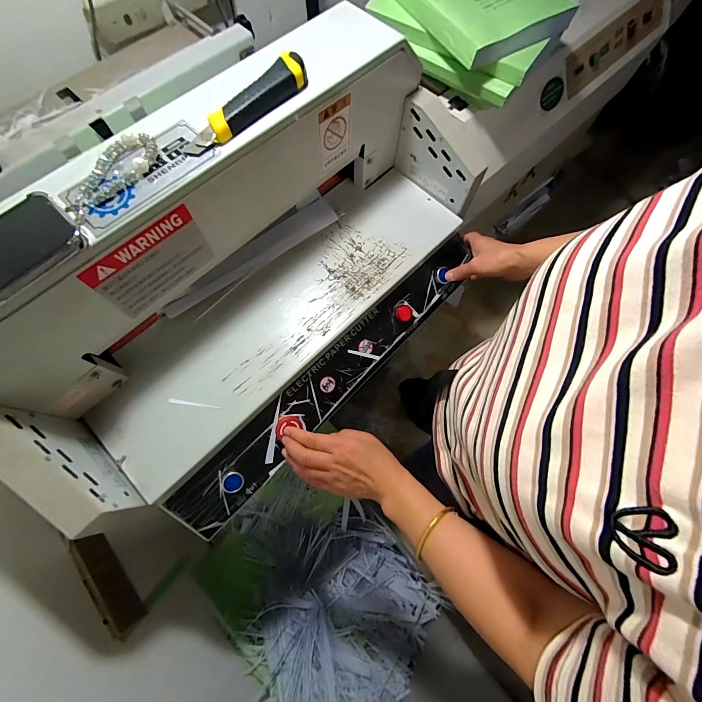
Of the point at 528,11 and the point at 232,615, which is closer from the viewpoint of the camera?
the point at 528,11

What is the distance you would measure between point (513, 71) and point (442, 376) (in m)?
0.501

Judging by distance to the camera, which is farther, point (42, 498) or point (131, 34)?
point (131, 34)

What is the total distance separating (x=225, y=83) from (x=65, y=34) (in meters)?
1.087

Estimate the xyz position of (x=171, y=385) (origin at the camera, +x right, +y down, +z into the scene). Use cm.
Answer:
(-23.8, 4.6, 45.2)

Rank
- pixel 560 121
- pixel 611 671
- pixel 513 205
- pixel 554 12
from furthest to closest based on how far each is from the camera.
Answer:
pixel 513 205, pixel 560 121, pixel 554 12, pixel 611 671

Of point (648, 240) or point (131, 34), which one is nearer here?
point (648, 240)

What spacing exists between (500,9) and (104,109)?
0.645m

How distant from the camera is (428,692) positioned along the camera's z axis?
26.07 inches

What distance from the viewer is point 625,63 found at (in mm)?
828

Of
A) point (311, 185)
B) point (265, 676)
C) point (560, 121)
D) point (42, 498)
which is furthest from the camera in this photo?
point (560, 121)

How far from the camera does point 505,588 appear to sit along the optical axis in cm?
29.6

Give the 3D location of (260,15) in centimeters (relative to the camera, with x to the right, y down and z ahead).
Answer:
(-24.3, -89.7, 91.3)

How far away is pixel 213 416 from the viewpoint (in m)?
0.447

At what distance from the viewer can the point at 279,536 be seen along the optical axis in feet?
3.100

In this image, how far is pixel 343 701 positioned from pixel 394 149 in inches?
42.01

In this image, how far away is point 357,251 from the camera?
0.535 meters

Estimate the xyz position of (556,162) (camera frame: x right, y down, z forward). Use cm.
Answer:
(105.3, -96.7, 175.0)

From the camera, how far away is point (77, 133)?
0.535 meters

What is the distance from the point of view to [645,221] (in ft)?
0.661

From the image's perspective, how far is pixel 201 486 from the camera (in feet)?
1.474

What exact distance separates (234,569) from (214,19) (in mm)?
1305

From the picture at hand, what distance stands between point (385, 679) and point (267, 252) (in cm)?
93.5
